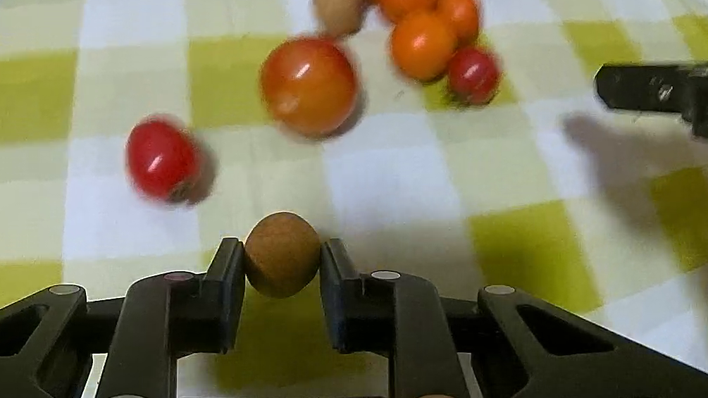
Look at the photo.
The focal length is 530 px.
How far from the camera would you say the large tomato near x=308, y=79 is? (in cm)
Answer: It's roughly 21.4 centimeters from the lens.
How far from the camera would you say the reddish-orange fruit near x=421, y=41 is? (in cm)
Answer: It's roughly 24.7 centimeters from the lens.
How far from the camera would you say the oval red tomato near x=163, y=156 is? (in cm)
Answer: It's roughly 19.9 centimeters from the lens.
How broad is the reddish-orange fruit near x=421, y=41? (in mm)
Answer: It measures about 32 millimeters.
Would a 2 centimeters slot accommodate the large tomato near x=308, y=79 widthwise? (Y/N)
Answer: N.
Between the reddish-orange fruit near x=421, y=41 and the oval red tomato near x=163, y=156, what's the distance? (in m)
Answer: 0.134 meters or so.
